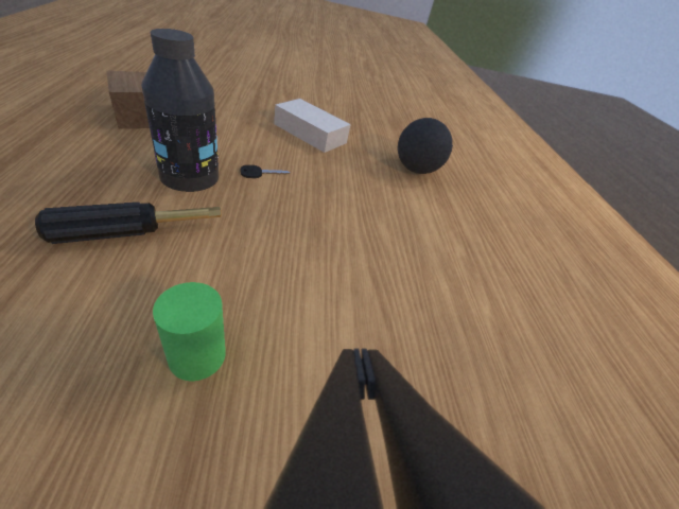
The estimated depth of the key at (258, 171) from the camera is 372 mm.
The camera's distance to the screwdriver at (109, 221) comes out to 255 mm.
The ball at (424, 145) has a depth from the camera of 395 mm.
